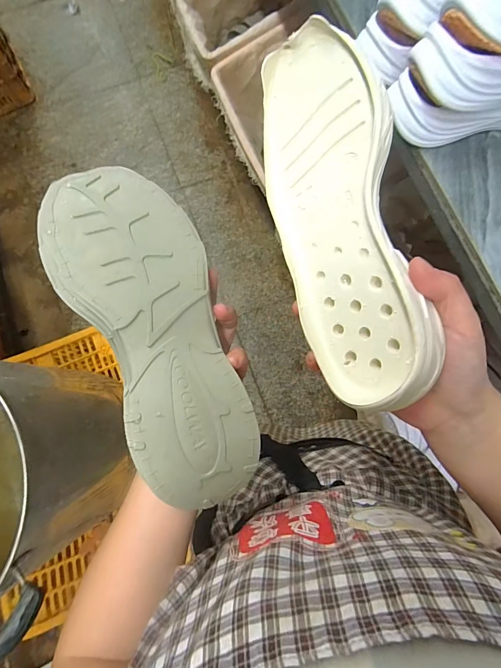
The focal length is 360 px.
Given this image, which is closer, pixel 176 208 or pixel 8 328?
pixel 176 208

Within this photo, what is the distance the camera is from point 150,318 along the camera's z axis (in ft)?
0.82

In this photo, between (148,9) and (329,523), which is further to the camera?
(148,9)

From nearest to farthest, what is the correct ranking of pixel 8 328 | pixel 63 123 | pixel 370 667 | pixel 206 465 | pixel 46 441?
1. pixel 370 667
2. pixel 206 465
3. pixel 46 441
4. pixel 8 328
5. pixel 63 123

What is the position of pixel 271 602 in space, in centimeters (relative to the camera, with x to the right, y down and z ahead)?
(1.1, 13.7, 18.5)

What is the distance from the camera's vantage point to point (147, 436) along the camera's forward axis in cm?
23.4

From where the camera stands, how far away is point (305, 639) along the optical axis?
0.17 meters

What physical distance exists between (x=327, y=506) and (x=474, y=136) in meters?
0.50

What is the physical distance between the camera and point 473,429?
236mm

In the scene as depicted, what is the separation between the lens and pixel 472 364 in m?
0.22

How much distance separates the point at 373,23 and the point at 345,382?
19.12 inches

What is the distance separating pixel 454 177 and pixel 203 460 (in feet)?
1.53

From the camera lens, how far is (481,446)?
9.43 inches

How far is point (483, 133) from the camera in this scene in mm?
477

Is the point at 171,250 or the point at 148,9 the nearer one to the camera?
the point at 171,250

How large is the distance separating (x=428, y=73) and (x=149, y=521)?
52.7cm

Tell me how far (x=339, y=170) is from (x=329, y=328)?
0.11 metres

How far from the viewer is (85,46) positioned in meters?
1.75

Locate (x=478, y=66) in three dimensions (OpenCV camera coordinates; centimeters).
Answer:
(23.1, -27.0, 36.6)

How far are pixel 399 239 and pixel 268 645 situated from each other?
1.27 metres

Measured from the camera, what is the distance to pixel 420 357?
205mm

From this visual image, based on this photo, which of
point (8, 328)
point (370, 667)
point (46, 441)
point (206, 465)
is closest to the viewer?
point (370, 667)

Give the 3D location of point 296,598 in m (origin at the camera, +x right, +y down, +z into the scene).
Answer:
(0.023, 0.135, 0.184)
